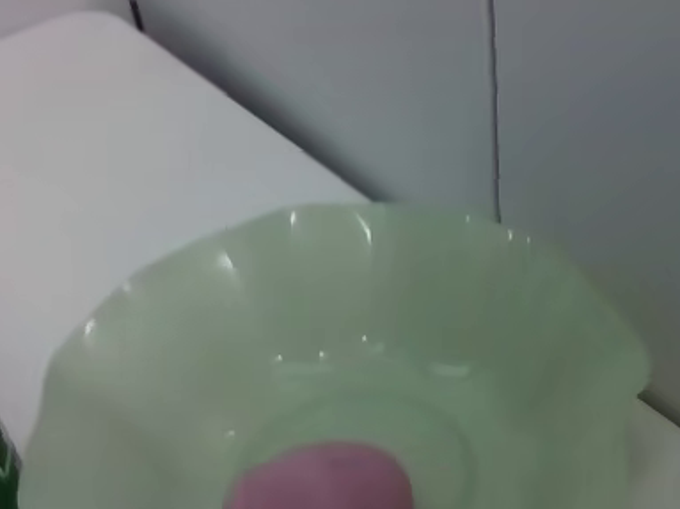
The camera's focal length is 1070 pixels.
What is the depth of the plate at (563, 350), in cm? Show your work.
Actual size ≈ 21.0 cm
Opposite edges: (39, 405), (629, 444)
Apparent size = √((629 − 39)² + (444 − 405)²) = 591 px
Distance from the camera = focal length × actual size ÷ apparent size = 1070 × 21.0 ÷ 591 = 38.0 cm
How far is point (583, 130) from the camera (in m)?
0.40
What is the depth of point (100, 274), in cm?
52.5
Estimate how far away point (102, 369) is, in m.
0.41
